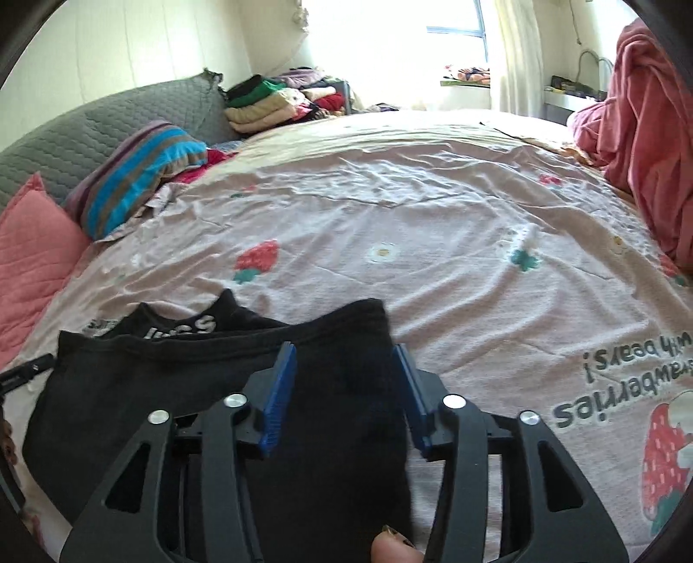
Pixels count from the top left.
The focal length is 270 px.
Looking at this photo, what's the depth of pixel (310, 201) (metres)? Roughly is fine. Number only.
0.38
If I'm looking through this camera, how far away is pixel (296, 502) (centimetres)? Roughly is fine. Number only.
10
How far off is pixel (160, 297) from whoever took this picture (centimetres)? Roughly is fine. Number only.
27
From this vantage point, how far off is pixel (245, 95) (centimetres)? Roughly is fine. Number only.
136
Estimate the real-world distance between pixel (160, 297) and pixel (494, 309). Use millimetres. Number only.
356
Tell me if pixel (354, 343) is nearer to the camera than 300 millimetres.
Yes.
